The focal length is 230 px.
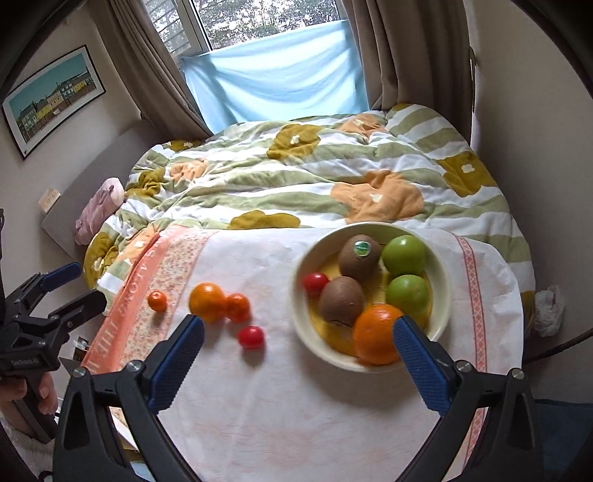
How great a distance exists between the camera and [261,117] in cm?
131.9

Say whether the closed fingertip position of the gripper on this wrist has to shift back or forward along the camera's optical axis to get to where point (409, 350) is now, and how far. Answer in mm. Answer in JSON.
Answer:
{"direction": "back", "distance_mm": 41}

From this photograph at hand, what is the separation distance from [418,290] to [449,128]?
867 mm

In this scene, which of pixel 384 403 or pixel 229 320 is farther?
pixel 229 320

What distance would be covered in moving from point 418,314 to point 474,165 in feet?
2.298

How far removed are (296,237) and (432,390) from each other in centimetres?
32.3

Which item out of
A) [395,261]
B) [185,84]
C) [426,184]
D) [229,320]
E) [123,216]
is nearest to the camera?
[395,261]

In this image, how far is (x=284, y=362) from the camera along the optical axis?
0.825 feet

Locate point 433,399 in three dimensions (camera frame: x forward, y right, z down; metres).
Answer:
(0.062, 0.052, 0.056)

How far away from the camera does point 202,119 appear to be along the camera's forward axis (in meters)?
1.287

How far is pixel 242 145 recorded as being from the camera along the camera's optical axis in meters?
1.037

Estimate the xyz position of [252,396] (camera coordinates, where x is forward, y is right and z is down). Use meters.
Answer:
(0.231, -0.053, 0.172)

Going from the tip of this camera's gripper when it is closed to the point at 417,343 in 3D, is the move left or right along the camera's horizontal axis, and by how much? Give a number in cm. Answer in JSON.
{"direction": "right", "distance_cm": 5.1}

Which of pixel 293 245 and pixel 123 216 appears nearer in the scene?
pixel 293 245

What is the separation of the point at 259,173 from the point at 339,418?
2.664ft

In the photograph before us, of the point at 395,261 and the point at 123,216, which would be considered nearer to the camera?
the point at 395,261

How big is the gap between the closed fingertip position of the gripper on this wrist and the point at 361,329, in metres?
0.105

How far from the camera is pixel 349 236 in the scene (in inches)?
12.26

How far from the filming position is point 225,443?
19.5cm

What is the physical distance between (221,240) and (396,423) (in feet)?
1.316

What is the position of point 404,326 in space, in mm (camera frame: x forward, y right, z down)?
(98, 52, 36)

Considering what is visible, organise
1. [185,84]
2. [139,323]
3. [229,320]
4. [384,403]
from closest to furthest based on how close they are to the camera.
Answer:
[384,403] < [229,320] < [139,323] < [185,84]

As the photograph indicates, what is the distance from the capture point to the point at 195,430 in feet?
0.685

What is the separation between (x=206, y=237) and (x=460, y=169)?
31.18 inches

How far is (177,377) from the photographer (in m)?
0.075

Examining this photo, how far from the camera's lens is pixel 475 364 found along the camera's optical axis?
0.595 feet

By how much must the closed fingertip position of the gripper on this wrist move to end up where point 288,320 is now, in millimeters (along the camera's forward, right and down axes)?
(154, -13, 50)
